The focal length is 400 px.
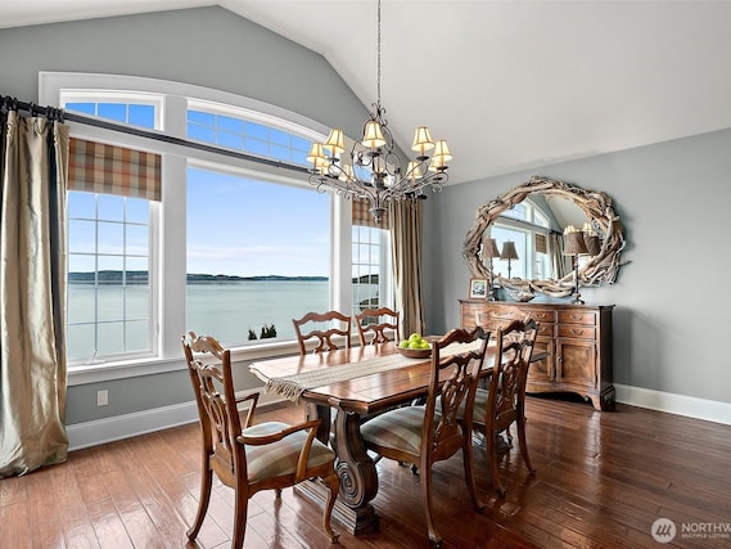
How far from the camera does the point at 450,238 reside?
19.0ft

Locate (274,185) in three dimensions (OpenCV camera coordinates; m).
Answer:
(-1.02, -0.99, 4.48)

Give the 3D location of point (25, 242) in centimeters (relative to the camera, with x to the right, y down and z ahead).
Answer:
(-237, -22, 276)

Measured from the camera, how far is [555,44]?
3.65 m

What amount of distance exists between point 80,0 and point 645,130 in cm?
499

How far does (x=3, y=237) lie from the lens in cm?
263

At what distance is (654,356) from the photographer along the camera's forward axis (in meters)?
4.11

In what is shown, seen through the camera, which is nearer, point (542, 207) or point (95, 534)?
point (95, 534)

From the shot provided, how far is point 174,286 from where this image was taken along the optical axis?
3600 millimetres

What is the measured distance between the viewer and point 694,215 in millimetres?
3898

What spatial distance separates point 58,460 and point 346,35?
4664 mm

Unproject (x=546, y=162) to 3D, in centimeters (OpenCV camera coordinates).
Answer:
(214, -133, 481)

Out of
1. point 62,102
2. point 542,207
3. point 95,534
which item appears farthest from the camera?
point 542,207

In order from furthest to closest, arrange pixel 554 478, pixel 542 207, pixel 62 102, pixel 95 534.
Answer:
pixel 542 207
pixel 62 102
pixel 554 478
pixel 95 534

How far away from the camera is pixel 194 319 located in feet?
12.7

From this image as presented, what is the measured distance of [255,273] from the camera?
442 centimetres

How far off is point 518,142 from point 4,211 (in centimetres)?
483

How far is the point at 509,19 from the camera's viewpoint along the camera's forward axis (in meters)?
3.63

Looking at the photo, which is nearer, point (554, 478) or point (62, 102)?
point (554, 478)

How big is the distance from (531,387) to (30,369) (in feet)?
14.6

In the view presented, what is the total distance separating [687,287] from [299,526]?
4.07 meters

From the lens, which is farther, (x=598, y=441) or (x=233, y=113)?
(x=233, y=113)

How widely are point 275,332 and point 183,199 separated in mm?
1683
